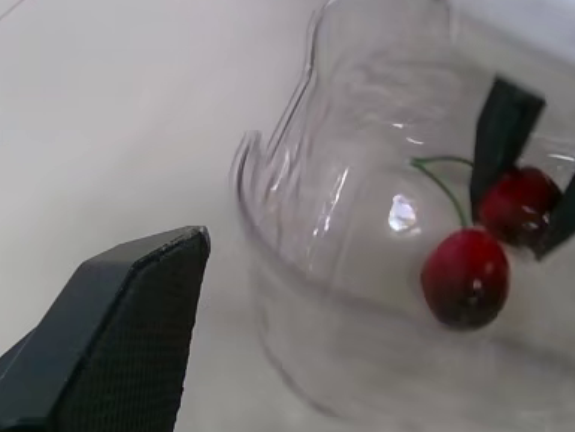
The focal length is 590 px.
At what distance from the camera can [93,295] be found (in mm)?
71

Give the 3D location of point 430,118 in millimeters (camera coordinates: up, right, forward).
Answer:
(44, 66, 262)

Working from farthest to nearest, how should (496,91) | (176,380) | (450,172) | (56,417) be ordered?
1. (450,172)
2. (496,91)
3. (176,380)
4. (56,417)

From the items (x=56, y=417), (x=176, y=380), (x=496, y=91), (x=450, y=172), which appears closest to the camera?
(x=56, y=417)

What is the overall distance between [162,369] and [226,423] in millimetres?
113

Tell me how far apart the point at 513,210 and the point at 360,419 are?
3.35 inches

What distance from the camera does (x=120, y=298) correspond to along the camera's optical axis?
70 millimetres

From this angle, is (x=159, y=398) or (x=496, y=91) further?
(x=496, y=91)

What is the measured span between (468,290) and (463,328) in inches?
0.70

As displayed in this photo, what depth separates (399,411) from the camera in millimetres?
188

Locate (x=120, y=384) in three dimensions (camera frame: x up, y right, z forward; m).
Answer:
(-0.019, -0.019, 0.068)

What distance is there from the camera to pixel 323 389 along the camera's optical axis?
0.192m

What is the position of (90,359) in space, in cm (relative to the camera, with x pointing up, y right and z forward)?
(-1.5, -2.0, 6.3)

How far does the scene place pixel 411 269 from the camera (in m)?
0.218

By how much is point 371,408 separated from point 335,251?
0.060m

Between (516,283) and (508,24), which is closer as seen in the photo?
(508,24)

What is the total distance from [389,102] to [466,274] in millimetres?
108

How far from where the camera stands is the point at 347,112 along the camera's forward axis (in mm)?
262

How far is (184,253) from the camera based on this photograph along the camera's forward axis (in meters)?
0.090

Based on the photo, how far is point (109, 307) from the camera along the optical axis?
0.068 m

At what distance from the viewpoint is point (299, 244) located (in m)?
0.225

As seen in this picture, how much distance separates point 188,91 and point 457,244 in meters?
0.145
